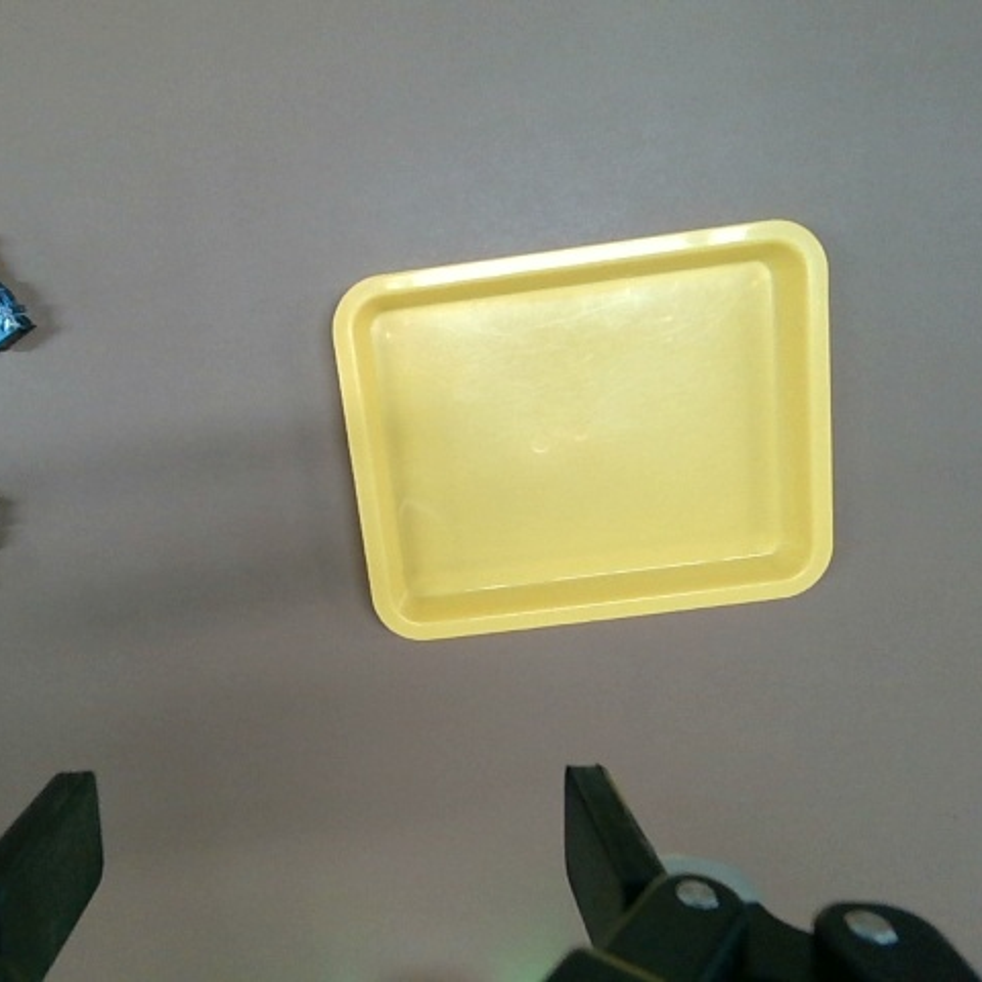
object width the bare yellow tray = 33.2 cm
